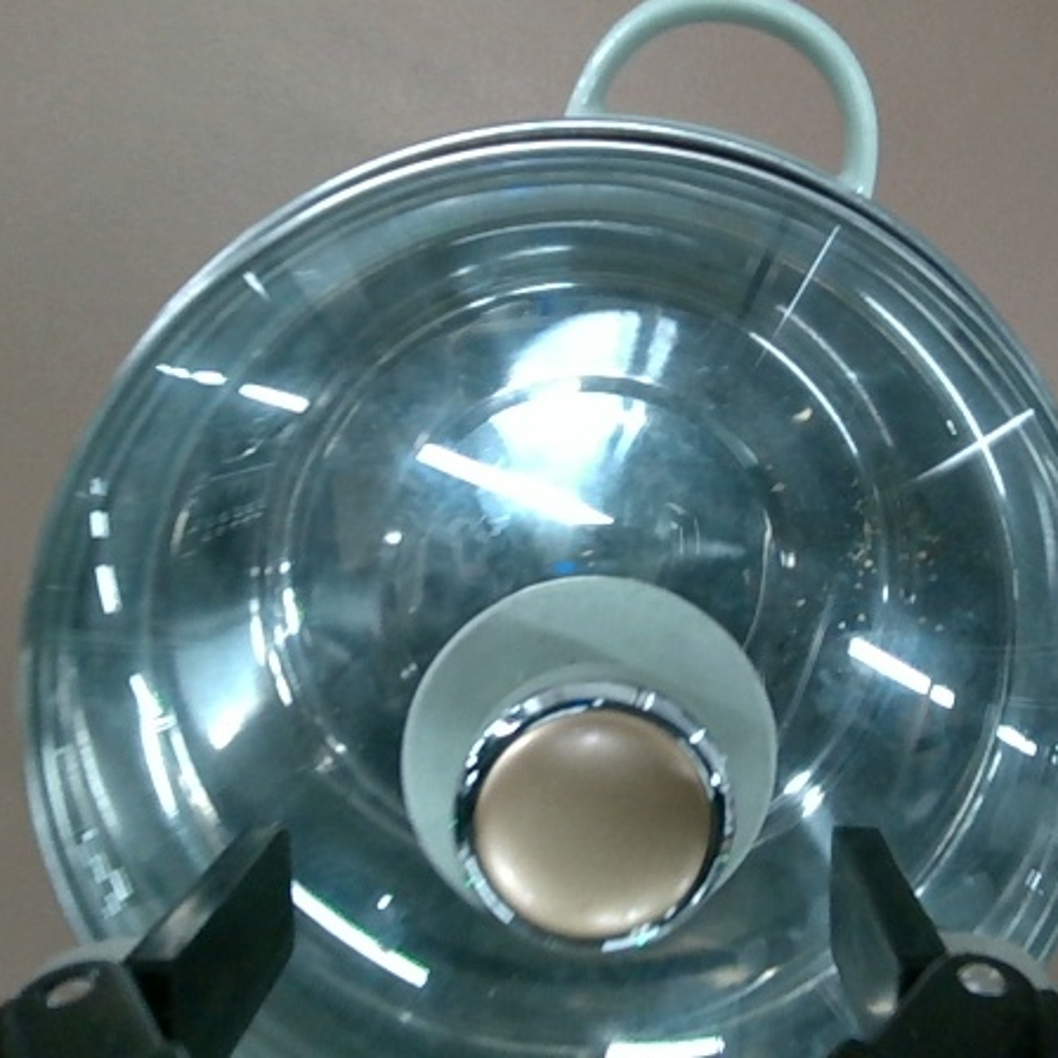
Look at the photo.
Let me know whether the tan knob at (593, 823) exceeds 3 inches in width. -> No
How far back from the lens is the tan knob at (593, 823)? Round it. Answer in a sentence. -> The camera sees the tan knob at (593, 823) at a depth of 0.14 metres.
